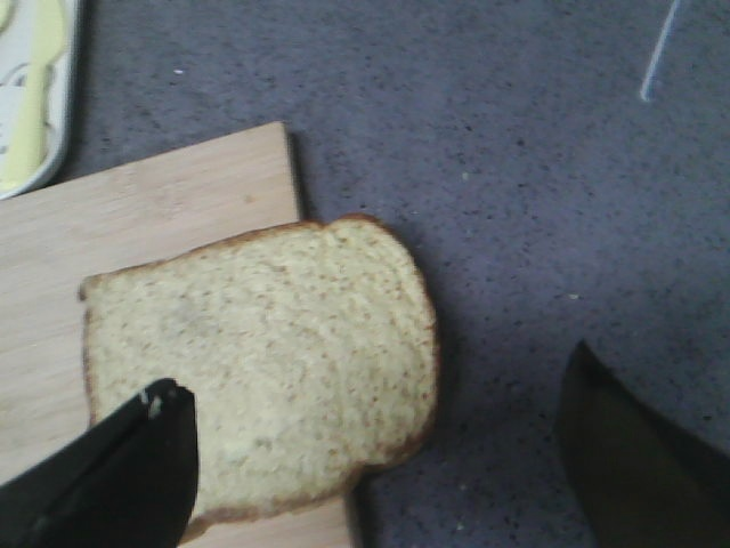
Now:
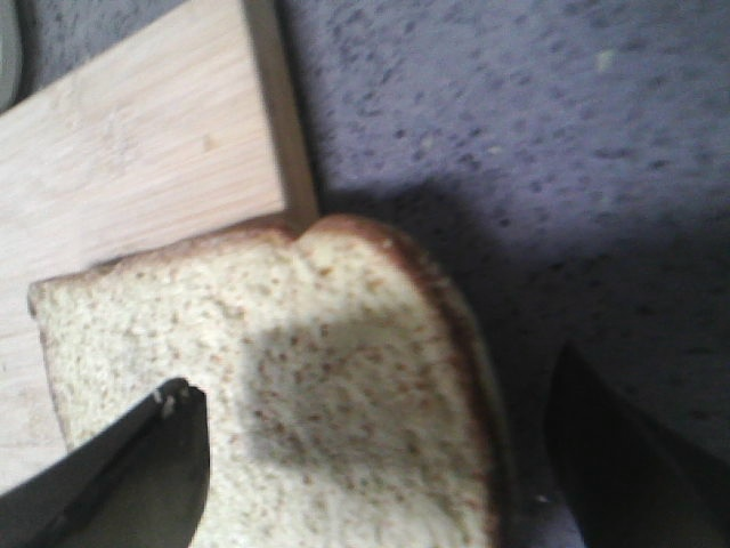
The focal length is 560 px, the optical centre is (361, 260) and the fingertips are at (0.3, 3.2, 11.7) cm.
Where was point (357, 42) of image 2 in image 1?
[339, 164]
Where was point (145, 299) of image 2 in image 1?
[206, 270]
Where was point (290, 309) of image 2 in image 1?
[320, 261]
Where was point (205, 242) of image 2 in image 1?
[265, 231]
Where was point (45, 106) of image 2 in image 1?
[102, 180]
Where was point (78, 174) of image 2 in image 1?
[123, 221]
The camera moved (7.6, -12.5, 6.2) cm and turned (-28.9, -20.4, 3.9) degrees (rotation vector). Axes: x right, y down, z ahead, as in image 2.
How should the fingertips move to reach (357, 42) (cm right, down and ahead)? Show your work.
Same point in image 1: (339, 164)
Lens distortion: small
With the camera's turn undone = (339, 164) rotated by (28.9, 20.4, -3.9) degrees = (551, -214)
Disparity in y = -214 - 42 = -256 px
Pixels from centre = -214 - 260 = -474 px
Depth = (focal length × move down - pixels from centre × move ahead) / disparity = (560 × (-12.5) - (-474) × 6.2) / (-256) = (-7000 - (-2938.8)) / (-256) = -4061.2 / (-256) = 15.9 cm
Right of the camera = (x - centre x) × depth / focal length = (357 - 361) × 15.9 / 560 = -0.1 cm
Down from the camera = (y - centre y) × depth / focal length = (42 - 260) × 15.9 / 560 = -6.2 cm
From the fingertips = (right, down, depth) - fingertips = (-0.1, -6.2, 15.9) - (0.3, 3.2, 11.7) = (-0.4, -9.4, 4.2) cm
Would the fingertips close on that exact spot? no
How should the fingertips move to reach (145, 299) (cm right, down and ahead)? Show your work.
Same point in image 1: (206, 270)
Lens distortion: small
With the camera's turn undone = (206, 270) rotated by (28.9, 20.4, -3.9) degrees = (398, -29)
Disparity in y = -29 - 299 = -328 px
Pixels from centre = -29 - 260 = -289 px
Depth = (focal length × move down - pixels from centre × move ahead) / disparity = (560 × (-12.5) - (-289) × 6.2) / (-328) = (-7000 - (-1791.8)) / (-328) = -5208.2 / (-328) = 15.9 cm
Right of the camera = (x - centre x) × depth / focal length = (145 - 361) × 15.9 / 560 = -6.1 cm
Down from the camera = (y - centre y) × depth / focal length = (299 - 260) × 15.9 / 560 = 1.1 cm
From the fingertips = (right, down, depth) - fingertips = (-6.1, 1.1, 15.9) - (0.3, 3.2, 11.7) = (-6.4, -2.1, 4.2) cm
Would the fingertips close on that exact spot? no
